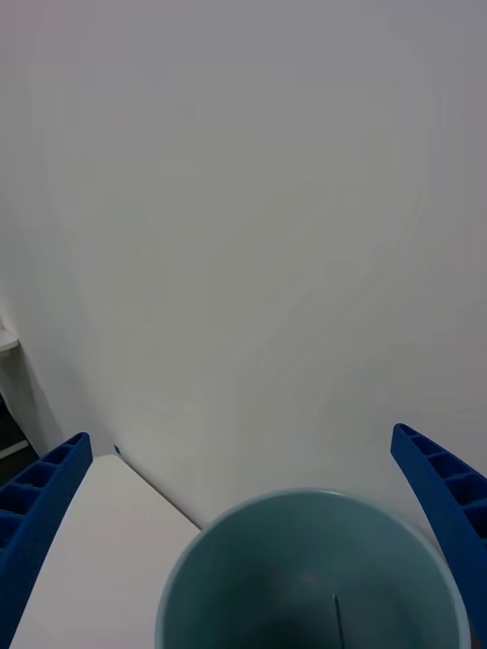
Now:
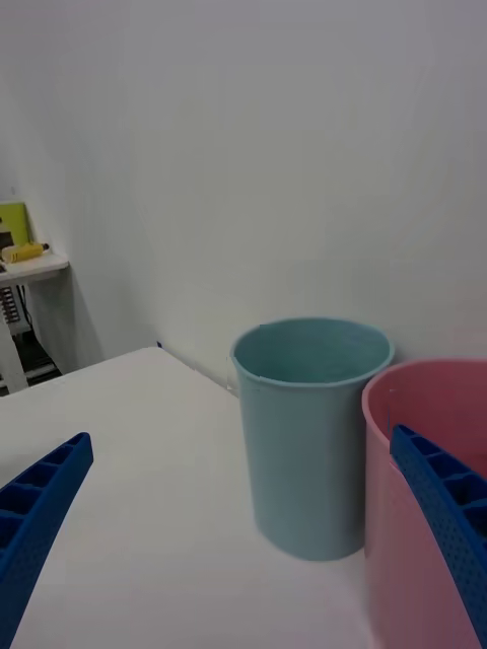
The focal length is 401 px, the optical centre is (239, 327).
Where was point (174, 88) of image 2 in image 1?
[79, 147]
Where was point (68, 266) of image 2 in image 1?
[18, 345]
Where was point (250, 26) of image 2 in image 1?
[151, 53]
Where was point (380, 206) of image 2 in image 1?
[390, 322]
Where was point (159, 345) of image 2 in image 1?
[117, 451]
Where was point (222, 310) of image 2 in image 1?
[178, 428]
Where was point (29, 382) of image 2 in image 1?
[1, 465]
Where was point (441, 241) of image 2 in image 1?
out of view
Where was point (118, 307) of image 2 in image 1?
[70, 398]
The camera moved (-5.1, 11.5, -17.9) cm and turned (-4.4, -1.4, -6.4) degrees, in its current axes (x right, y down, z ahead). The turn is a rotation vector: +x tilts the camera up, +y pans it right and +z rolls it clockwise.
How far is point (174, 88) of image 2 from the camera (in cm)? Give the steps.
Match in image 1: (79, 147)
Lens distortion: small
Without the rotation = (79, 147) rotated by (4.4, 1.4, 6.4) degrees = (107, 93)
Parallax in x = 107 - 174 = -67 px
Pixels from centre = 107 - 239 = -132 px
Depth = (focal length * move right - pixels from centre * move ahead) / parallax = (401 * (-5.1) - (-132) * (-17.9)) / (-67) = (-2045.1 - 2362.8) / (-67) = -4407.9 / (-67) = 65.8 cm
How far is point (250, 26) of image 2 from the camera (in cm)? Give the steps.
Match in image 1: (151, 53)
Lens distortion: too large to triangulate
Depth ≈ 48.7 cm
